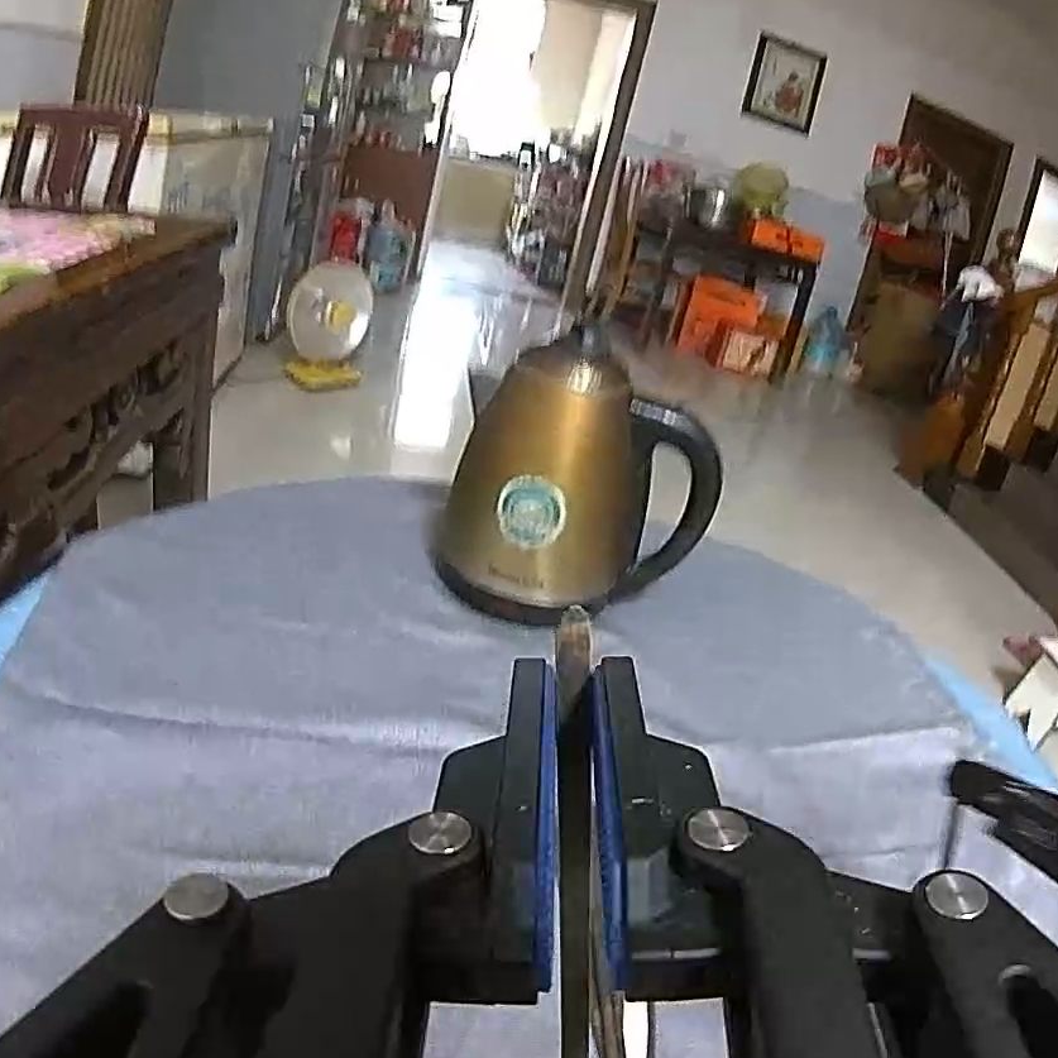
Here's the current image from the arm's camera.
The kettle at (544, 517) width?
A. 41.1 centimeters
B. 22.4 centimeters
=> B.
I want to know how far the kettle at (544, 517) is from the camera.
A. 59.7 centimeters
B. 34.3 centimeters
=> A.
